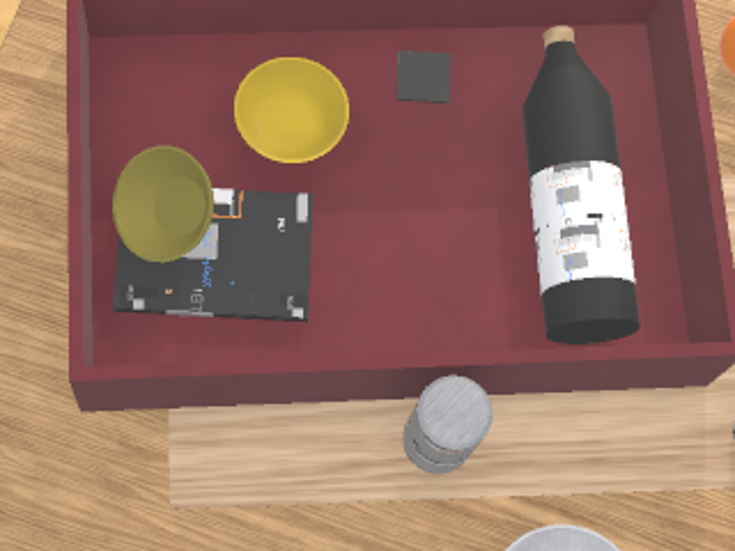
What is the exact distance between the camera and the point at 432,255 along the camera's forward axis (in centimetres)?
152.8

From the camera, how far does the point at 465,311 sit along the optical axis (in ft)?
4.967

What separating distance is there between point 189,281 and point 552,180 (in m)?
0.358

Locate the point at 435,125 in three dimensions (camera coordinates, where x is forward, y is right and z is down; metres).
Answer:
(1.572, 0.068, -0.152)

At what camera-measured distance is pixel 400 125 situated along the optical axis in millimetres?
1568

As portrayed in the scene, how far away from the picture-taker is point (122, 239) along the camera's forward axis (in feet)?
4.830

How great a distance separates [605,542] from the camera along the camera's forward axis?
55.65 inches

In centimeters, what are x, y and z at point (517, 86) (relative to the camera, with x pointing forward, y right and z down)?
(159.3, 15.3, -19.3)

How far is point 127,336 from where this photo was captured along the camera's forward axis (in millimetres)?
1474

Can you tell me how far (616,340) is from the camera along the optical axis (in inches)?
59.81

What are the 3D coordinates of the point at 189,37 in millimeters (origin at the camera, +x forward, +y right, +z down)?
(1576, -181, -242)

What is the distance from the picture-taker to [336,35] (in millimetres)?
1592

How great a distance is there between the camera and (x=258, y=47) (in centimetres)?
158.0
